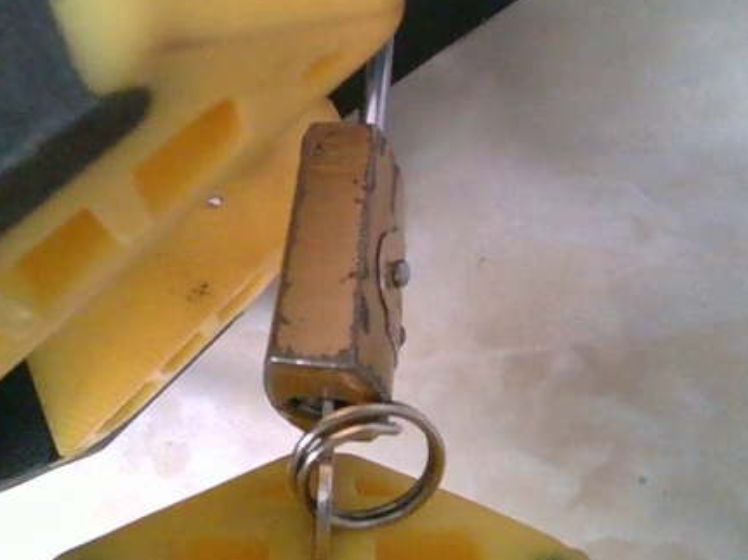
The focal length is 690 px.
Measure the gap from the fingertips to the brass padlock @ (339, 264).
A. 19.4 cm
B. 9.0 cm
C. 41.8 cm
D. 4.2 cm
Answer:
D. 4.2 cm
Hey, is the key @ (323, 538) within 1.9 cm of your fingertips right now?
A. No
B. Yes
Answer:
A. No
